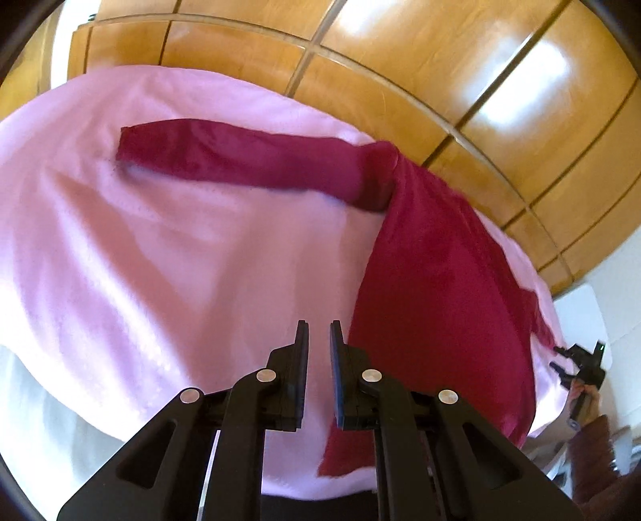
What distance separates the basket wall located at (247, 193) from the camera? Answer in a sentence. I'd need a view that shows the basket wall, and this one doesn't.
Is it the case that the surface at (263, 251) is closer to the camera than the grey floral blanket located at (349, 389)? There isn't a grey floral blanket in this view.
